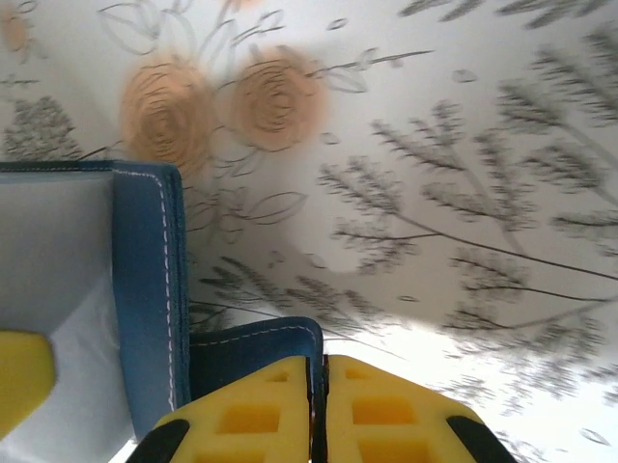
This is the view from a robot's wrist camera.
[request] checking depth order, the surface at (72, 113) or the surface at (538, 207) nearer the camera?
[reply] The surface at (538, 207)
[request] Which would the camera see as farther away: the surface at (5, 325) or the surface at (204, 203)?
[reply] The surface at (204, 203)
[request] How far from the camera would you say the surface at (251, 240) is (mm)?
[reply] 124 millimeters
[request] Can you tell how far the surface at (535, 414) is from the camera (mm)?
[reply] 102 millimeters
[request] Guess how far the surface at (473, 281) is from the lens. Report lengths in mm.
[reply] 100 millimeters
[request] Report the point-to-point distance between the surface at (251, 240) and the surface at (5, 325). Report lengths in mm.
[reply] 67 millimeters
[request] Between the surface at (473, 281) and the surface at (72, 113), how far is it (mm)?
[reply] 152 millimeters
